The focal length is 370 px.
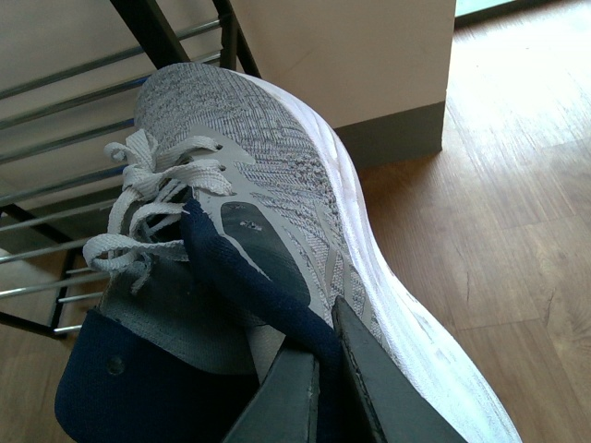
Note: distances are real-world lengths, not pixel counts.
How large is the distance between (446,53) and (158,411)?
23.43 inches

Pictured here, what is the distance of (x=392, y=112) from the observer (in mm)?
603

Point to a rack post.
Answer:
(152,31)

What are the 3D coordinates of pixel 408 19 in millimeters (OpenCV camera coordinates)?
(152, -279, 493)

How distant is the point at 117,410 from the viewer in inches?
4.07

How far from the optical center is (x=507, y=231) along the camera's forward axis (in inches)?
24.16

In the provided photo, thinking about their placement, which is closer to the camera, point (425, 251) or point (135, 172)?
point (135, 172)

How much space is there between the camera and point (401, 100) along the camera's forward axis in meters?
0.594

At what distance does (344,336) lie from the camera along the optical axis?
3.12 inches

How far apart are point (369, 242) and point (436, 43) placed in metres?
0.490

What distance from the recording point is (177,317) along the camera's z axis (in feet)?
0.376

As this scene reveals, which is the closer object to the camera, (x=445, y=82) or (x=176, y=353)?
(x=176, y=353)

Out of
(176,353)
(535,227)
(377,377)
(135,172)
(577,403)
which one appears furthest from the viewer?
(535,227)

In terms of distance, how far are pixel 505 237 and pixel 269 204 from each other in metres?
0.603

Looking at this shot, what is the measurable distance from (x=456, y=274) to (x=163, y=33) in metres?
0.533

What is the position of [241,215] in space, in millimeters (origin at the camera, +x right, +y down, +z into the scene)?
(-16, -3, 112)

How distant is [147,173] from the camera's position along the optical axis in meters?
0.143

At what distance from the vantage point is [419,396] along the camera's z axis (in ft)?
0.213
